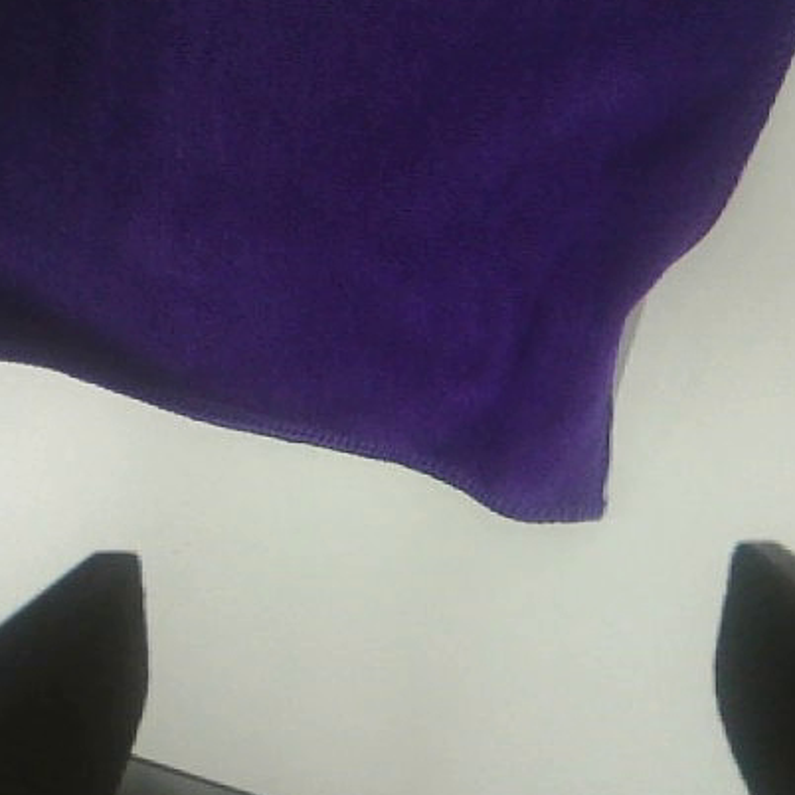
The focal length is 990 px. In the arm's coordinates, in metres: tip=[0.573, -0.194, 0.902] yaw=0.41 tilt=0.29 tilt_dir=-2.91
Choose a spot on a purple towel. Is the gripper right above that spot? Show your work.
Purple towel: pixel (333, 184)
Where the gripper would land: (580, 309)
Error right in the image: about -0.067 m
Error up in the image: about 0.030 m
Image right, in the arm's axes = (cos(yaw), sin(yaw)) = (cos(0.41), sin(0.41)) = (0.917, 0.399)
Image up, in the arm's axes = (-sin(yaw), cos(yaw)) = (-0.399, 0.917)
Move = error right * image right + error up * image up = -0.067 * (0.917, 0.399) + 0.030 * (-0.399, 0.917) = (-0.073, 0.001) m
Target = tip + move = (0.573, -0.194) + (-0.073, 0.001) = (0.500, -0.193) m
Distance to move = sqrt((-0.073)^2 + 0.001^2) = 0.073 m
Lined up (within 0.02 m)? 0.073 >= 0.02, so no
